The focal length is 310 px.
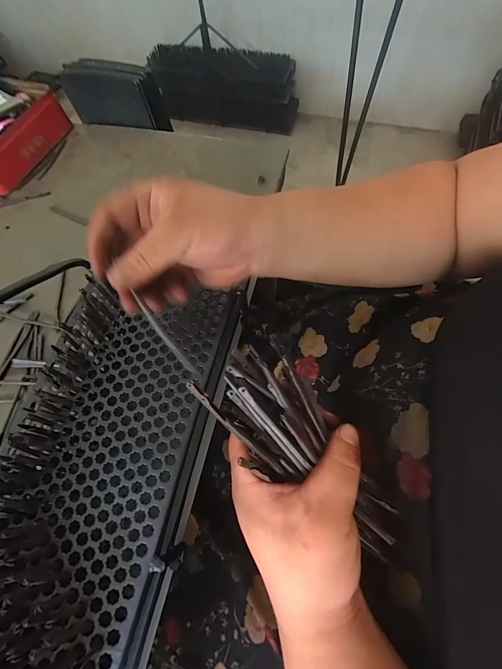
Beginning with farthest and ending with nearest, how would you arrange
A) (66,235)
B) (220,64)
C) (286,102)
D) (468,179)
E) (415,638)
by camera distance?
(286,102) > (220,64) > (66,235) > (468,179) > (415,638)

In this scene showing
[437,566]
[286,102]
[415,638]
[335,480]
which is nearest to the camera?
[335,480]

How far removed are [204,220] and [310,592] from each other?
22.1cm

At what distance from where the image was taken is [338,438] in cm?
19.0

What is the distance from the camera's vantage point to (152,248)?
204 mm

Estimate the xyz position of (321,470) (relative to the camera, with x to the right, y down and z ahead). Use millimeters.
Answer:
(40, 77, 177)

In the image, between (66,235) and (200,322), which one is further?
(66,235)

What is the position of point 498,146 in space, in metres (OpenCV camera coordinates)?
(0.208, -0.158, 0.262)

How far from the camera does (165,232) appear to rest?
0.664ft

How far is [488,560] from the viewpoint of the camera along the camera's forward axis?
0.229 meters

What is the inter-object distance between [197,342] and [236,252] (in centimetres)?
9.2

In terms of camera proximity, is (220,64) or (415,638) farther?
(220,64)

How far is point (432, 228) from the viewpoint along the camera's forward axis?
272mm

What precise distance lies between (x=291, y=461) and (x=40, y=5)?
1811 millimetres

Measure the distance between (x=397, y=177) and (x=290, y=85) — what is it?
1194mm

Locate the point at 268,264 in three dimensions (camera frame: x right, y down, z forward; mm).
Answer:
(14, -57, 250)

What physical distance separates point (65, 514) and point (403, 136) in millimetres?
1551

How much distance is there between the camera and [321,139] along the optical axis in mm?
1310

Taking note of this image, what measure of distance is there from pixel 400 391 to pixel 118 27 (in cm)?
168.7

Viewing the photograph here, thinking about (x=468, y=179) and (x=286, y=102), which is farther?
(x=286, y=102)

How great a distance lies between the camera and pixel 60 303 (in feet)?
1.313

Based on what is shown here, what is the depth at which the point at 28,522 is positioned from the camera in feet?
0.748

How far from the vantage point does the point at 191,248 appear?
0.682 feet
